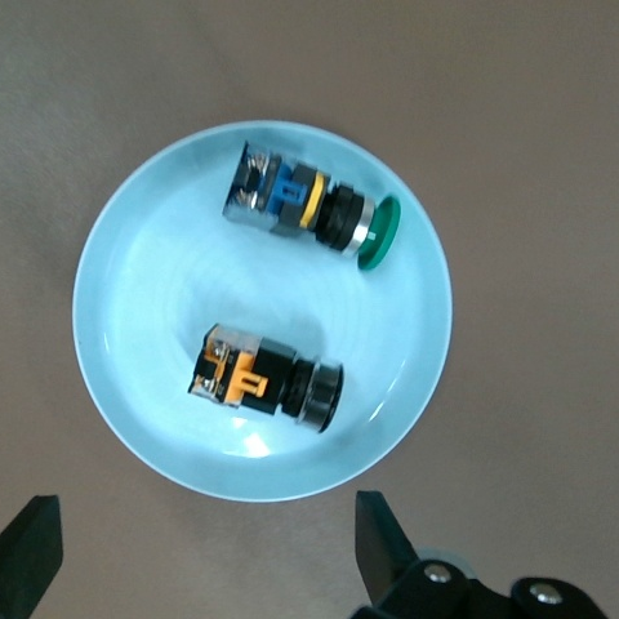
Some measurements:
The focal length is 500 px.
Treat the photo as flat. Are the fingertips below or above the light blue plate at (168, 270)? Below
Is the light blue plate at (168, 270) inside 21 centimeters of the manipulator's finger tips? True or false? True
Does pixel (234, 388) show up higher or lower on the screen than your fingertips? Higher
